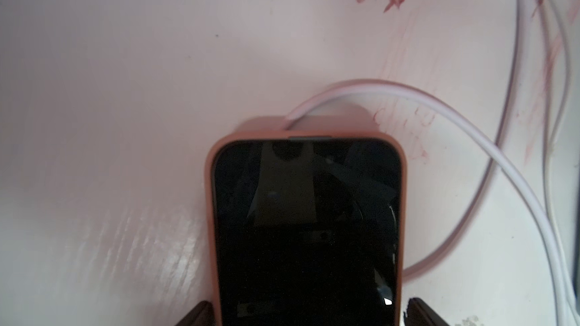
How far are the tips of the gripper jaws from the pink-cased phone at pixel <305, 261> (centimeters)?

2.2cm

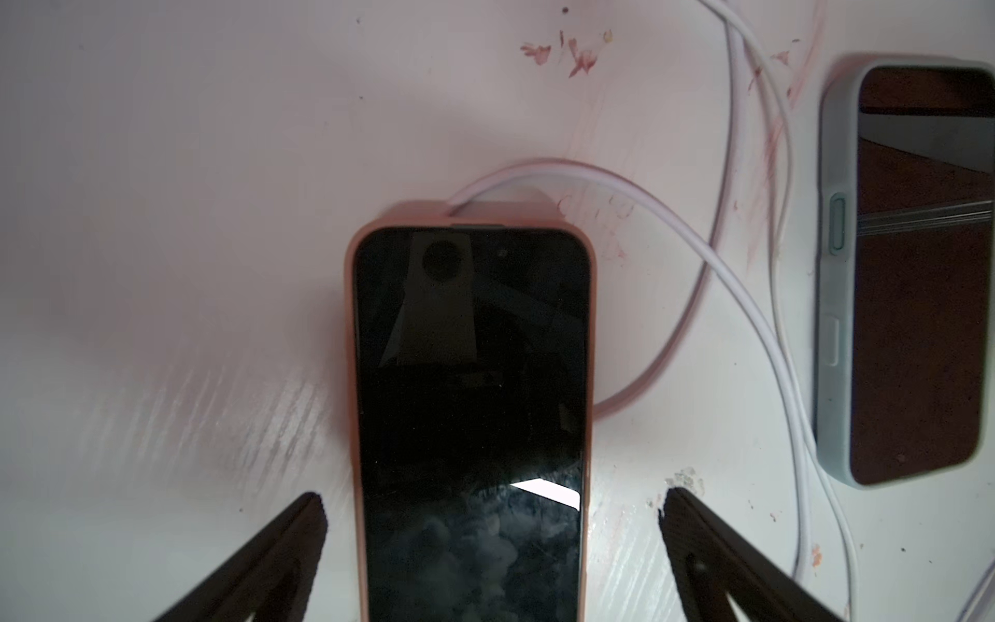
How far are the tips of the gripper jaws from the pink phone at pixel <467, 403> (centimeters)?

2.8cm

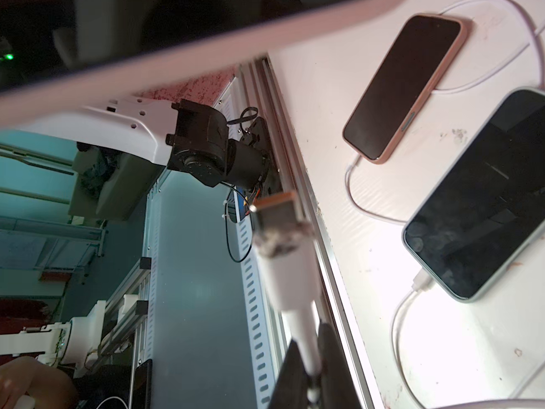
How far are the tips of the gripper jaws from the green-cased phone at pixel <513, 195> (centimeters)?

18.8cm

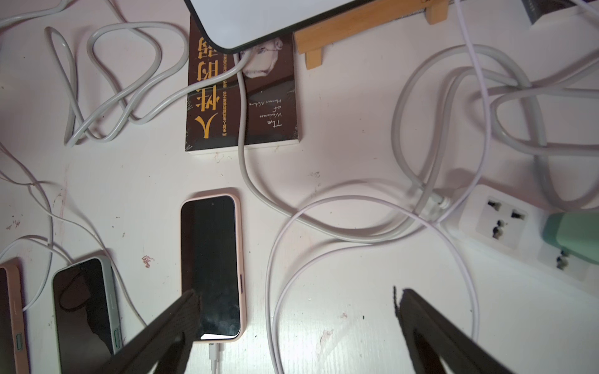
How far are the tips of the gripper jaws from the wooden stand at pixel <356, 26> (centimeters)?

24.6cm

